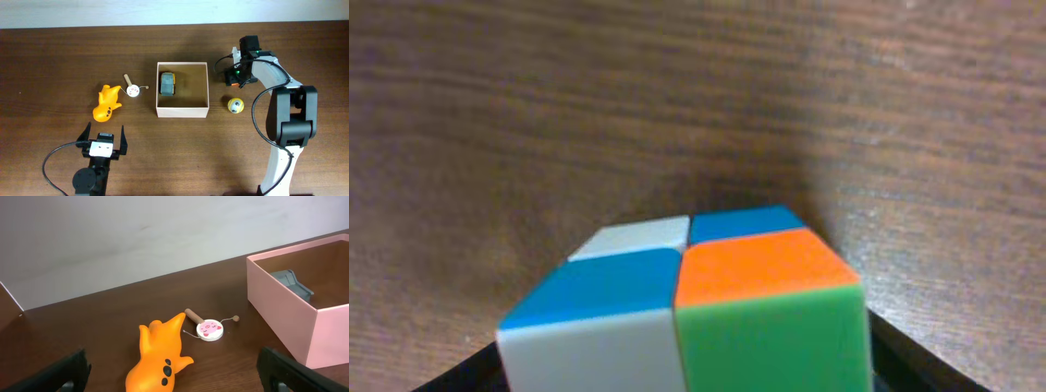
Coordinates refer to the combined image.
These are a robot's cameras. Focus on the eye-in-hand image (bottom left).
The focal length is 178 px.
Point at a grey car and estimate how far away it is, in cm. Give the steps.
Pixel: (292, 282)
Edge pixels: (279, 271), (311, 295)
Apparent size = √((311 − 279)² + (295 − 271)²) = 40 px
True size ≈ 6.3 cm
Depth = focal length × true size / apparent size = 178 × 6.3 / 40 = 28.0 cm
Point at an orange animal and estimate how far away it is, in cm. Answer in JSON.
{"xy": [163, 356], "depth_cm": 24.2}
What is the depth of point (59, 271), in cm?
59.3
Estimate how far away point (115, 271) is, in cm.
61.0
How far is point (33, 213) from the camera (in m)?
0.512
